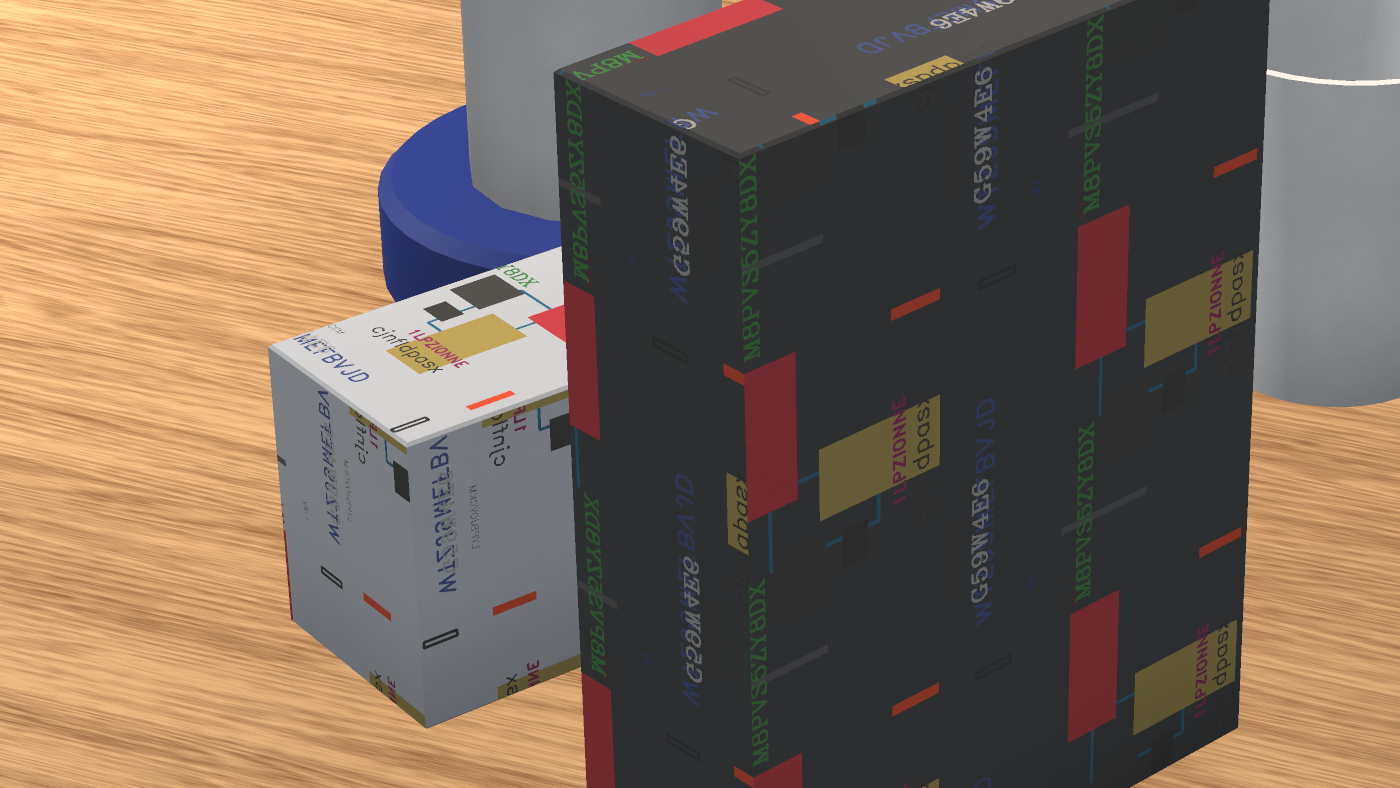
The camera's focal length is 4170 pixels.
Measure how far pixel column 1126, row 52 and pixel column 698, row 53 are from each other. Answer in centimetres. 9.6 cm
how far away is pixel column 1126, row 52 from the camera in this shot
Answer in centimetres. 89.9 cm
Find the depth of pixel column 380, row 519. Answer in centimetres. 101.3 cm
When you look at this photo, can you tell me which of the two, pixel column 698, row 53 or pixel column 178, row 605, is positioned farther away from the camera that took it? pixel column 178, row 605
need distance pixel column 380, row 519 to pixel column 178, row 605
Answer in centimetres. 9.4 cm
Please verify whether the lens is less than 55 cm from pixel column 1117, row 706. nope
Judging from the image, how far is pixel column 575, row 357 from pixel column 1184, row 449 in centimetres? 15.4 cm
